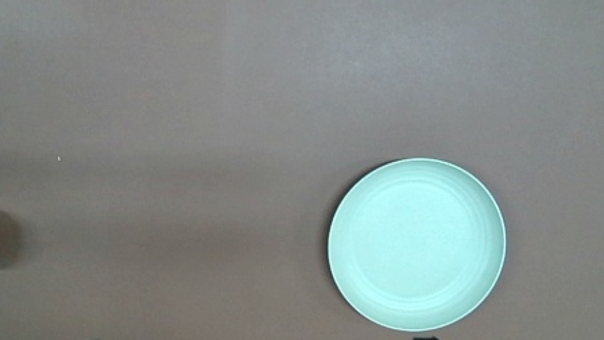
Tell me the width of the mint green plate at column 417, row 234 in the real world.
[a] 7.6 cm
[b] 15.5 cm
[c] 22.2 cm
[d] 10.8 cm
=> [c] 22.2 cm
